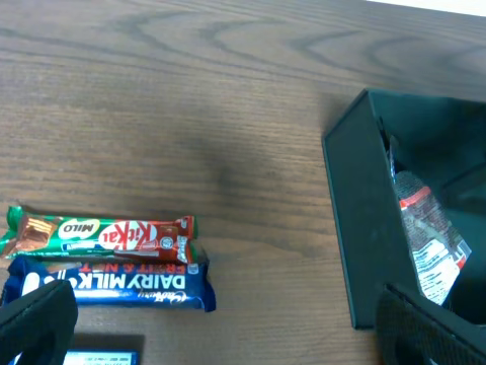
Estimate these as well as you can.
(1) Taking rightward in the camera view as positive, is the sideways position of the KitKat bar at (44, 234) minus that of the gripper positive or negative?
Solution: Negative.
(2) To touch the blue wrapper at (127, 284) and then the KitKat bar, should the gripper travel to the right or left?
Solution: Left.
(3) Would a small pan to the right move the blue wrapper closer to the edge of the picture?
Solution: Yes.
